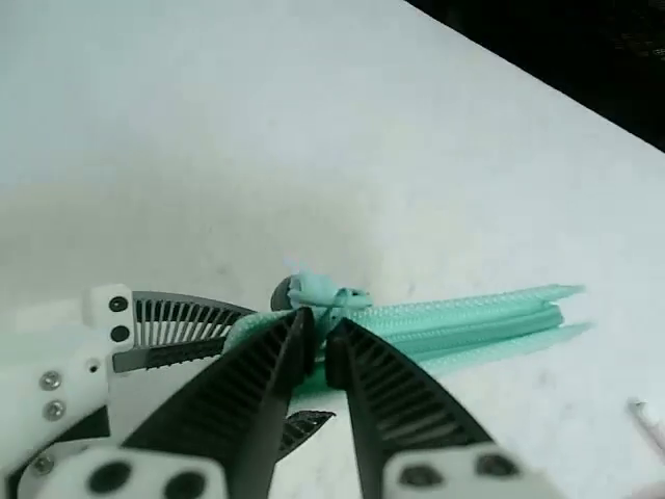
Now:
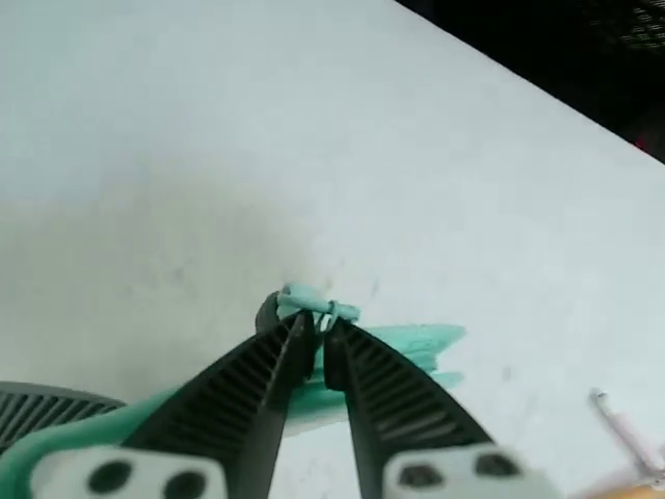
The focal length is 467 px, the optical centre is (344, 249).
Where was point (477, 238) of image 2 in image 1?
[514, 244]
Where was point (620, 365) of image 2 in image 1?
[659, 376]
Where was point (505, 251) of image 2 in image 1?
[543, 257]
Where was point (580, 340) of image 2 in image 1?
[618, 349]
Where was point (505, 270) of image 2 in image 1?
[542, 277]
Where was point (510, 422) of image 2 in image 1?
[546, 429]
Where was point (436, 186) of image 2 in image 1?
[474, 192]
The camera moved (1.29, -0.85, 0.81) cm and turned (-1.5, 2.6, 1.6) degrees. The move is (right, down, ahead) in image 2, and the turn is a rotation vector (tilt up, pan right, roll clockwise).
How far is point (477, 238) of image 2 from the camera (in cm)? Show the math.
Match in image 1: (514, 244)
Lens distortion: small
Without the rotation = (514, 244) rotated by (1.5, -2.6, -1.6) degrees = (490, 228)
Shift in x = 490 - 477 = 13 px
Pixels from centre = 490 - 344 = 146 px
Depth = (focal length * move right - pixels from centre * move ahead) / shift = (467 * 1.29 - 146 * 0.81) / 13 = (602.43 - 118.26) / 13 = 484.17 / 13 = 37.2 cm
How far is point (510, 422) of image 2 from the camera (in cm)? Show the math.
Match in image 1: (546, 429)
Lens distortion: small
Without the rotation = (546, 429) rotated by (1.5, -2.6, -1.6) degrees = (524, 407)
Shift in y = 407 - 422 = -15 px
Pixels from centre = 407 - 249 = 158 px
Depth = (focal length * move down - pixels from centre * move ahead) / shift = (467 * (-0.85) - 158 * 0.81) / (-15) = (-396.95 - 127.98) / (-15) = -524.93 / (-15) = 35.0 cm
